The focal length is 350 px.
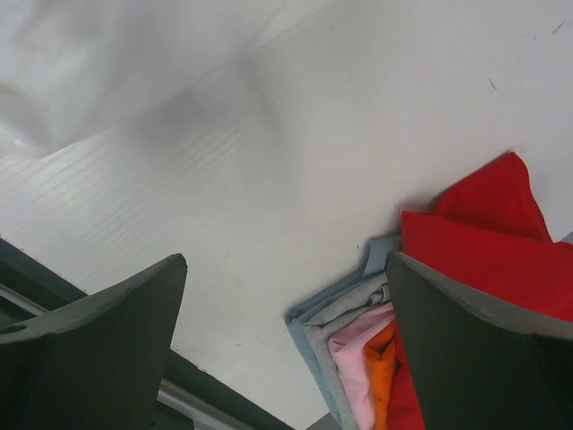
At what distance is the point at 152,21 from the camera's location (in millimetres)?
175

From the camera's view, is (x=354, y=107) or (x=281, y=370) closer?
(x=354, y=107)

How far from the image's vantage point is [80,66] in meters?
0.174

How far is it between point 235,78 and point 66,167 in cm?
10.8

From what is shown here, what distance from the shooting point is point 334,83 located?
23.1 centimetres

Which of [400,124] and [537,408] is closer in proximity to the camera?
[537,408]

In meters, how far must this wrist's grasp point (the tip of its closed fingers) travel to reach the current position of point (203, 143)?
0.107

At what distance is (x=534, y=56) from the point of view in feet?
0.936

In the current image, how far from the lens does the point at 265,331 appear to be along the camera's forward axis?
1.070 feet

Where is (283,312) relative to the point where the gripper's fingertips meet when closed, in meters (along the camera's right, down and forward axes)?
(-0.003, 0.068, 0.173)

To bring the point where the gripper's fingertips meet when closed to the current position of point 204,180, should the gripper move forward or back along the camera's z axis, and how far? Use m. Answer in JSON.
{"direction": "forward", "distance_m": 0.081}

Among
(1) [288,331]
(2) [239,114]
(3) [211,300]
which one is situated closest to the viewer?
(2) [239,114]

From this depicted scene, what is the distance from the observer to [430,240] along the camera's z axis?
0.943 ft

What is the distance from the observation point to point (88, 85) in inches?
7.06

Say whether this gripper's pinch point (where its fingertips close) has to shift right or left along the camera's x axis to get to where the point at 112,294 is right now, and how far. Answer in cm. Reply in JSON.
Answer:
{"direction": "left", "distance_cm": 4.9}

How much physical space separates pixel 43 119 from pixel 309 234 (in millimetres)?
191

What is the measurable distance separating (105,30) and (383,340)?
291 mm

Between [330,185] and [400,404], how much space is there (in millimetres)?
198

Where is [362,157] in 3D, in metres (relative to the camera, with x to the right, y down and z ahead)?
(0.058, -0.048, 0.269)

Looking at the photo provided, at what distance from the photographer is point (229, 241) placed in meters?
0.262

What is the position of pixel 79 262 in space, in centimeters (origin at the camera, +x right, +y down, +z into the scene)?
(-13.5, 2.7, 22.5)

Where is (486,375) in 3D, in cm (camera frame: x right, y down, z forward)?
(4.4, 3.4, 7.6)

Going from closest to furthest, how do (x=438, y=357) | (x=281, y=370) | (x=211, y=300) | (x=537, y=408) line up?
(x=537, y=408) → (x=438, y=357) → (x=211, y=300) → (x=281, y=370)

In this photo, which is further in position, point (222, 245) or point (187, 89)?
point (222, 245)

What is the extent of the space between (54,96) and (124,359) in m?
0.149

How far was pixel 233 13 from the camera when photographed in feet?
0.595

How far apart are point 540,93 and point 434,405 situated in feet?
1.053
